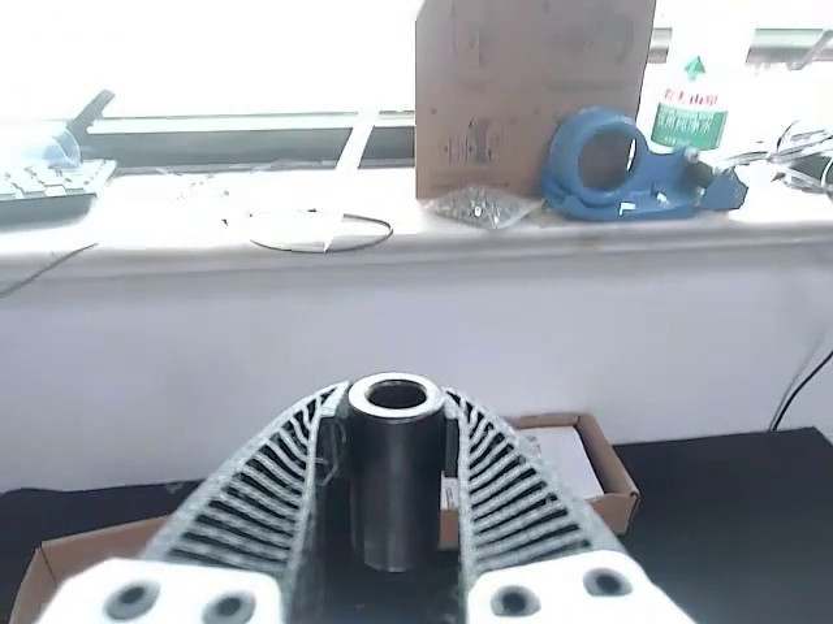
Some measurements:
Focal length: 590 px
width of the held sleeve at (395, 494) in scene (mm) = 21
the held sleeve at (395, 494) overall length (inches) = 1.7
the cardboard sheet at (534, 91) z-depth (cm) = 46.3
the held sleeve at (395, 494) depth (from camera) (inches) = 4.9
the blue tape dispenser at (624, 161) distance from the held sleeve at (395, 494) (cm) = 42.1
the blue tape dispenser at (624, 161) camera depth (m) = 0.477
